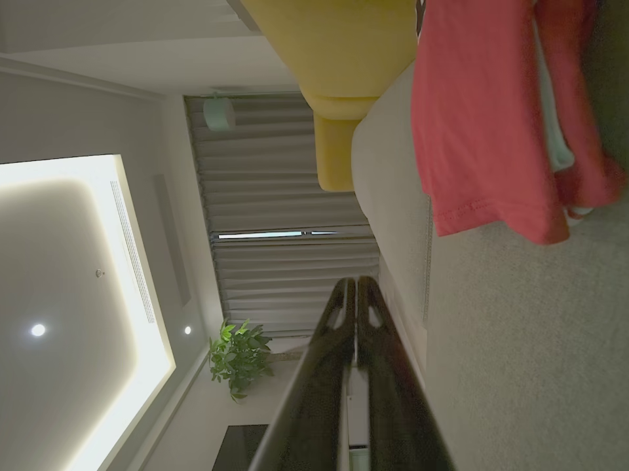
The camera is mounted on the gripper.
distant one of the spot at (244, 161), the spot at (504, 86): the spot at (244, 161)
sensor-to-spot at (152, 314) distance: 339 cm
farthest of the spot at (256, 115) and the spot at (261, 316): the spot at (261, 316)
